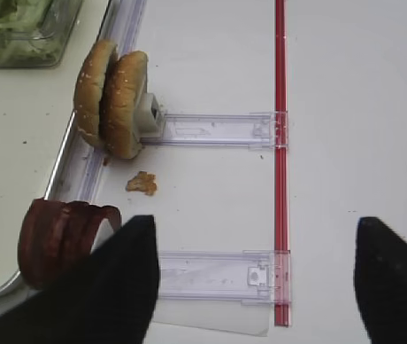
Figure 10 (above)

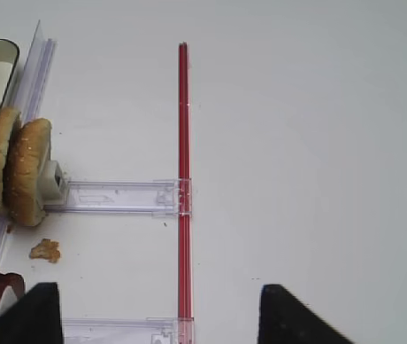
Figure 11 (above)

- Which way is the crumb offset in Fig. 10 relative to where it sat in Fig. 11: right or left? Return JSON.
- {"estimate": "right"}
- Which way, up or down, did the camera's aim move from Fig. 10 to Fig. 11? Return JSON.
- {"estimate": "up"}
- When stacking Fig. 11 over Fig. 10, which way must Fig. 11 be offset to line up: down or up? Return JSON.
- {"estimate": "up"}
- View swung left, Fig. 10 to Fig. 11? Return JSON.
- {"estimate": "no"}
